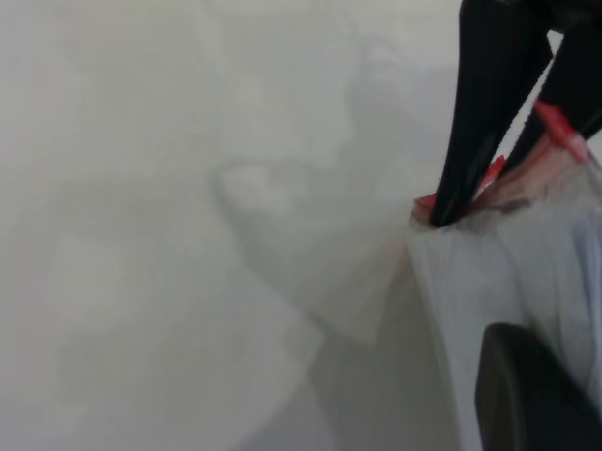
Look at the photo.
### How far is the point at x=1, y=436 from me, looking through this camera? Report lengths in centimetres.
24.1

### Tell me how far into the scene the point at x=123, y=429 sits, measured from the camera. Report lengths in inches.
10.0

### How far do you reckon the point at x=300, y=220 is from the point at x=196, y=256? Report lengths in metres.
0.064

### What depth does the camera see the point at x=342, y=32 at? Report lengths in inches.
17.6

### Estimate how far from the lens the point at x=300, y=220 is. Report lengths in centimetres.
33.9

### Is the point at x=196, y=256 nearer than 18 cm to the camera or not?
No.

